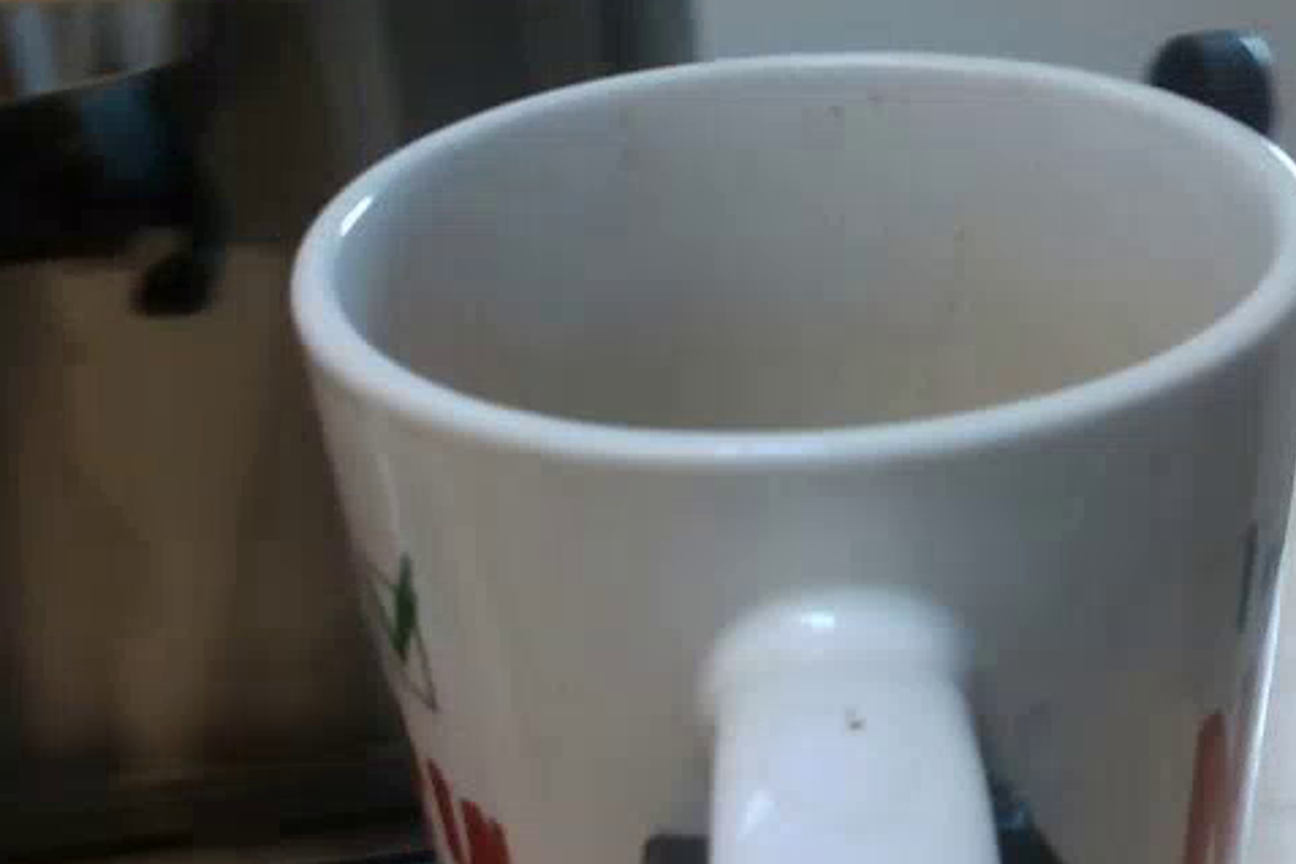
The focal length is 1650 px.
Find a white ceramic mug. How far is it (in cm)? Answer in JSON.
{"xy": [925, 506], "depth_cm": 11.2}
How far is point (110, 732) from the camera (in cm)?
33.9
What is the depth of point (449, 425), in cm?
11.4
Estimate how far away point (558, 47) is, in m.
0.257
